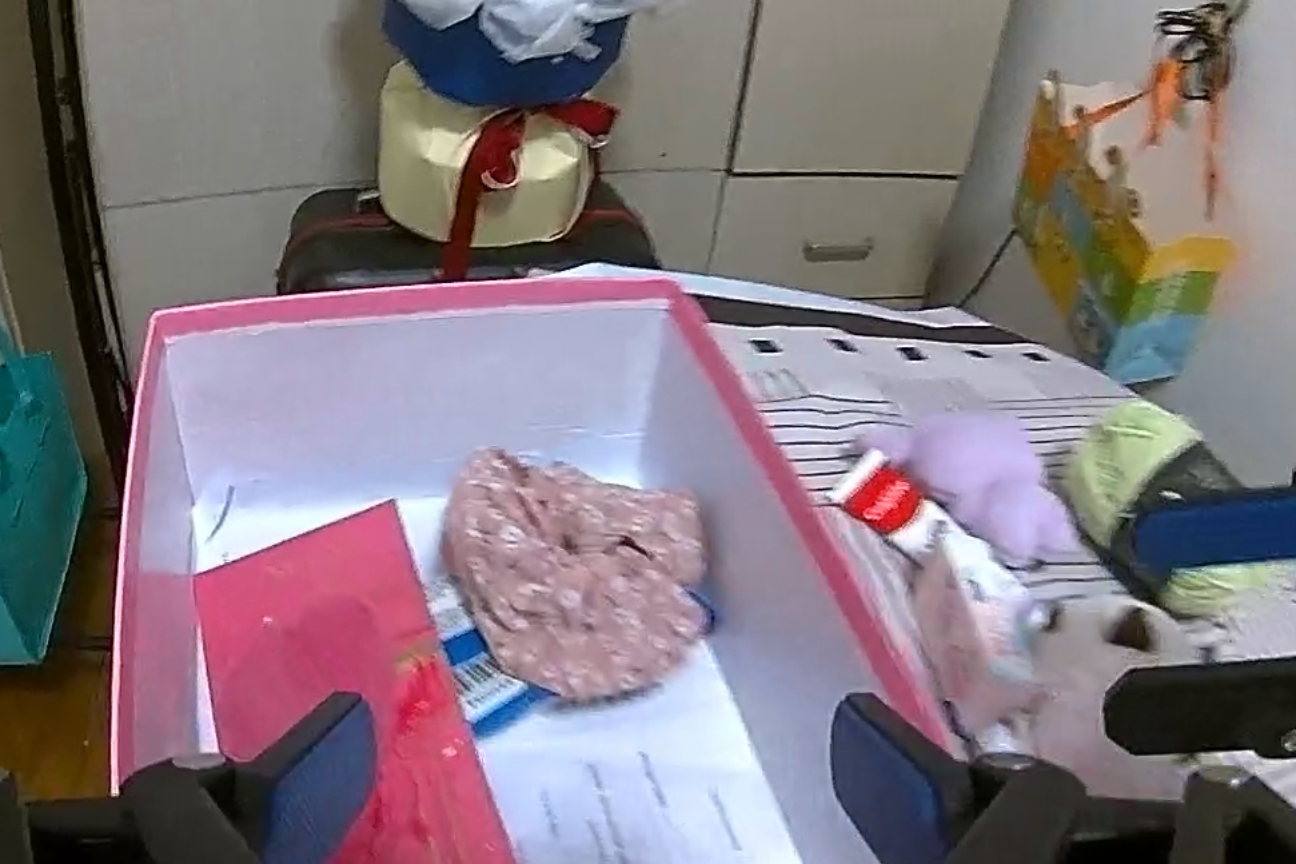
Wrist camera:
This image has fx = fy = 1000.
(1) The pink box at pixel [682, 837] to the cloth at pixel [570, 573], how far (centimeters)? Answer in a sentence.
Solution: The distance separating the pink box at pixel [682, 837] and the cloth at pixel [570, 573] is roughly 10.0 centimetres.
(2) Tell me the distance from the viewpoint to the cloth at pixel [570, 573]. Use centimeters. Answer in a sentence.
Solution: Measured from the camera, the cloth at pixel [570, 573] is 32.8 centimetres away.
(3) The cloth at pixel [570, 573] less wide than 4 centimetres? Return a boolean.
Solution: false
(4) Work out how far the red card at pixel [318, 614] is from the camera's viewpoint. Use centimeters. Answer in a sentence.
Solution: The z-distance from the camera to the red card at pixel [318, 614] is 31.8 centimetres.
